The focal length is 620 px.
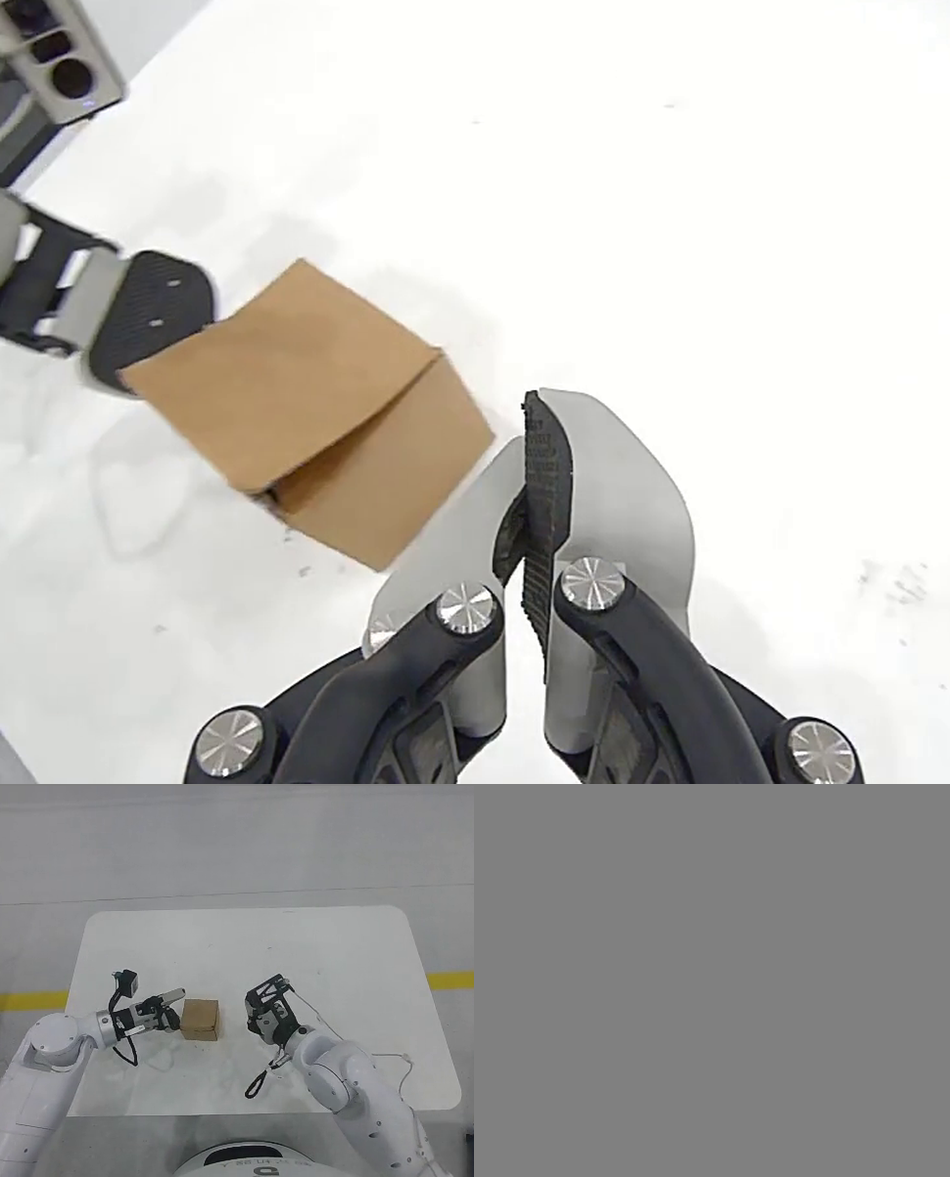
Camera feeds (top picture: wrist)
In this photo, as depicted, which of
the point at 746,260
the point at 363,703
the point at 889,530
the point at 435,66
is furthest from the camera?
the point at 435,66

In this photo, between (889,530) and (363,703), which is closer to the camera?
(363,703)

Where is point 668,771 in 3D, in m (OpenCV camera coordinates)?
(0.020, 0.041, 0.063)

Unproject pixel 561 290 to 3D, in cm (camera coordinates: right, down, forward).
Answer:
(3.9, -4.9, 30.6)

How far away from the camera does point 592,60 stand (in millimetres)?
364

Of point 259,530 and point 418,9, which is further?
point 418,9

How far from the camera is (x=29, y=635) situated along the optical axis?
317mm

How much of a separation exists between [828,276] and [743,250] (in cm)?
4.1

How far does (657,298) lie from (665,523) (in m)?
0.209

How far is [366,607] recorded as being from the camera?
0.270 m

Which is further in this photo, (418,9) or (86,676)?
(418,9)

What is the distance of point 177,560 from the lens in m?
0.309

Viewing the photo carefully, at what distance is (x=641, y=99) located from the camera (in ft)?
1.120

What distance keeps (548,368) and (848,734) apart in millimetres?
191

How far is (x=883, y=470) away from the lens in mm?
226

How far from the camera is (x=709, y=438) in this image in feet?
0.832

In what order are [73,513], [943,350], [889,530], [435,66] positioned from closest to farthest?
[889,530], [943,350], [73,513], [435,66]

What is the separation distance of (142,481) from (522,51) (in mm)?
325

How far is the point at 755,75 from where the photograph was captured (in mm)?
326

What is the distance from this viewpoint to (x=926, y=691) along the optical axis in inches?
7.54

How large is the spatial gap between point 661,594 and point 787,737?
28mm

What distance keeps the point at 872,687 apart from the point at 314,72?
18.33 inches

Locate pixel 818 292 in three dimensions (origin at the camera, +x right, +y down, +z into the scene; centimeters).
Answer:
(15.2, -4.6, 26.5)
